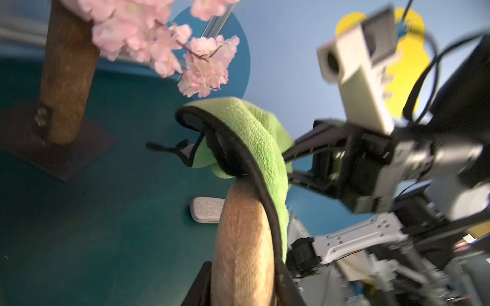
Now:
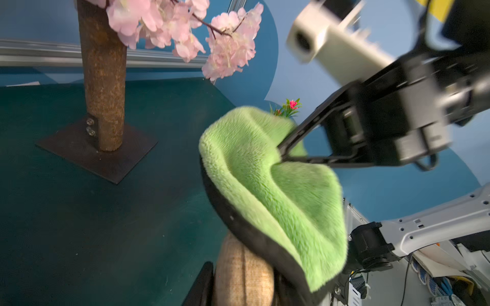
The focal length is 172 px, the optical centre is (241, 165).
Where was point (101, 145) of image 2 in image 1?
[50, 137]
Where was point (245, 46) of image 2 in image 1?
[219, 72]
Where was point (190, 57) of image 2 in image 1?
[167, 74]
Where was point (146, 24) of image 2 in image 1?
[130, 43]
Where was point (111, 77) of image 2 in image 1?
[78, 74]
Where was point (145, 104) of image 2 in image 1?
[108, 98]
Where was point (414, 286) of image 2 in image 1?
[334, 289]
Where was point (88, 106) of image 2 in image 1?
[42, 96]
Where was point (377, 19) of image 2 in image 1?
hidden
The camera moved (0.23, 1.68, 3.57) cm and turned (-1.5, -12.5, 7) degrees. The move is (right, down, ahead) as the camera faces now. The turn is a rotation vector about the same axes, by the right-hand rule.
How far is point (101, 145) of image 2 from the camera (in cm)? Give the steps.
Match in image 1: (50, 137)
Lens distortion: small
With the camera's turn undone = (50, 137) rotated by (1.5, 12.5, -7) degrees = (116, 155)
Shift in x = 116 - 101 = 15 px
Pixels from centre = 116 - 241 = -125 px
Depth = (focal length × move right - pixels from centre × move ahead) / shift = (172 × 0.23 - (-125) × 3.57) / 15 = (39.56 - (-446.25)) / 15 = 485.81 / 15 = 32.4 cm
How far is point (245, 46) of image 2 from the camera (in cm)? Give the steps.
Match in image 1: (219, 72)
Lens distortion: small, but non-square pixels can throw off triangulation
Estimated depth ≈ 28.9 cm
